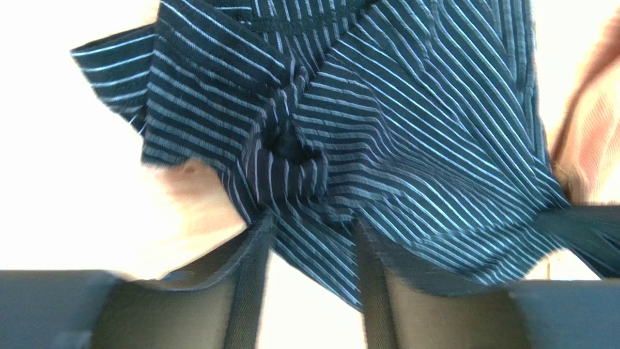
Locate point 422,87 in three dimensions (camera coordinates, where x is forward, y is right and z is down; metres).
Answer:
(0.167, 0.058, -0.048)

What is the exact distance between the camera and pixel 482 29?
0.553ft

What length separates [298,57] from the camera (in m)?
0.142

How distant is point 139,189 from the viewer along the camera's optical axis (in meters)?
0.131

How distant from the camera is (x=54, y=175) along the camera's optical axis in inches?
4.64

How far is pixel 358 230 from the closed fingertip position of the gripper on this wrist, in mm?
22

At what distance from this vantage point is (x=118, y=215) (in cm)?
13.1

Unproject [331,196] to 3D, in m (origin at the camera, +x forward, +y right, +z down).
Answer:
(0.163, 0.009, 0.010)

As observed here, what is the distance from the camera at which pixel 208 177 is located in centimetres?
14.0

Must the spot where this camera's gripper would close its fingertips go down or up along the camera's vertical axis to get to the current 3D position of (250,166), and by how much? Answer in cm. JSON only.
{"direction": "up", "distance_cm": 2.4}

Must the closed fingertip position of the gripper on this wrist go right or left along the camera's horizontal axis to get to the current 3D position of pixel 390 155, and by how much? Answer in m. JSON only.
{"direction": "right", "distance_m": 0.042}

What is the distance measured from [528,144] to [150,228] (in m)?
0.222

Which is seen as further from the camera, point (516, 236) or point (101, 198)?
point (516, 236)

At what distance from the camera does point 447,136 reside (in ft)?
0.596

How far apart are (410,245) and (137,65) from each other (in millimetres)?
171

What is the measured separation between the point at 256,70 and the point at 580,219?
22.0 cm

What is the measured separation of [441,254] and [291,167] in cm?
12.4

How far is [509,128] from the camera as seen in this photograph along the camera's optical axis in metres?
0.191

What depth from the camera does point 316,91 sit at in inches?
5.85

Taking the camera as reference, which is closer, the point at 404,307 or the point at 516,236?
the point at 404,307

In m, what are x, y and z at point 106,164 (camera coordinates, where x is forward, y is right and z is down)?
(0.123, -0.082, -0.005)

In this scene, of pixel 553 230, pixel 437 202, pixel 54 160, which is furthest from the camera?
pixel 553 230

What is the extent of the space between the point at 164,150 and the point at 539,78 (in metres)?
0.223

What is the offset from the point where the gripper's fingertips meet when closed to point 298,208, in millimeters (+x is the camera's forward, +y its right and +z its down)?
(9, -7, -4)

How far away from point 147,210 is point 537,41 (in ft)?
0.771

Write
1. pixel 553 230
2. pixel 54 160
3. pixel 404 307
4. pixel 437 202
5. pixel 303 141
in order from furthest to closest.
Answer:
pixel 553 230, pixel 437 202, pixel 303 141, pixel 54 160, pixel 404 307

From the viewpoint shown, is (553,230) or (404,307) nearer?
(404,307)
